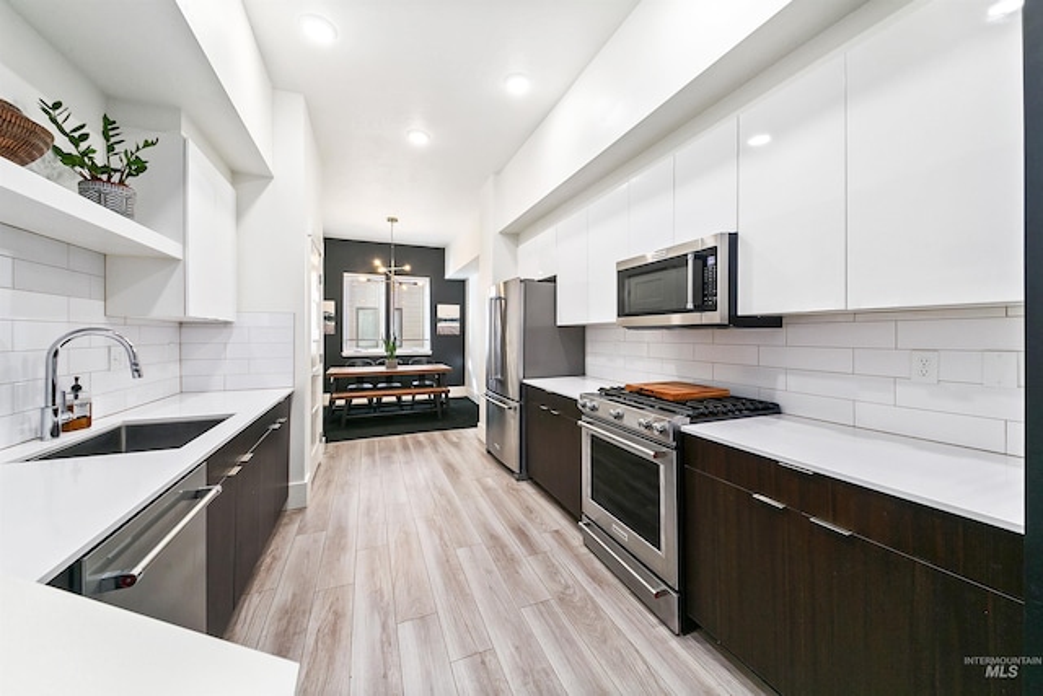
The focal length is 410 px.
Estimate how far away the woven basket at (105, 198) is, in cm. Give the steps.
Edges: (77, 183), (134, 210)
Physical size ≈ 24.3 cm
Size in the image = sqrt((134 - 77)^2 + (210 - 183)^2) = 63 px
Depth = focal length * physical size / size in the image = 410 * 24.3 / 63 = 158.1 cm
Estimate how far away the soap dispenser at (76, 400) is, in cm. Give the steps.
Edges: (76, 376), (76, 430)
Physical size ≈ 20.7 cm
Size in the image = 430 - 376 = 54 px
Depth = focal length * physical size / size in the image = 410 * 20.7 / 54 = 157.2 cm
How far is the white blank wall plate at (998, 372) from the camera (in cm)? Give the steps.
Edges: (981, 368), (1018, 368)
Physical size ≈ 11.2 cm
Size in the image = 1018 - 981 = 37 px
Depth = focal length * physical size / size in the image = 410 * 11.2 / 37 = 124.1 cm
